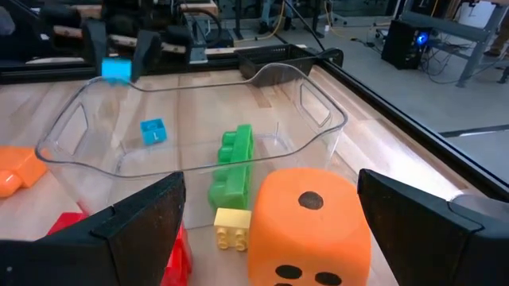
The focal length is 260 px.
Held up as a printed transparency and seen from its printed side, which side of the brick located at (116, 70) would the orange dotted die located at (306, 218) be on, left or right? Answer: right
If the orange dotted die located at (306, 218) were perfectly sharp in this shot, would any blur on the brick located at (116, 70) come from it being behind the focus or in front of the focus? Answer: behind the focus
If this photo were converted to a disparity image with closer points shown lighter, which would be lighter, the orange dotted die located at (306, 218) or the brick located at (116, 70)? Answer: the orange dotted die
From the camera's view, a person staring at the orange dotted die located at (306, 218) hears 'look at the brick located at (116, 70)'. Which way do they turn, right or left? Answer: left
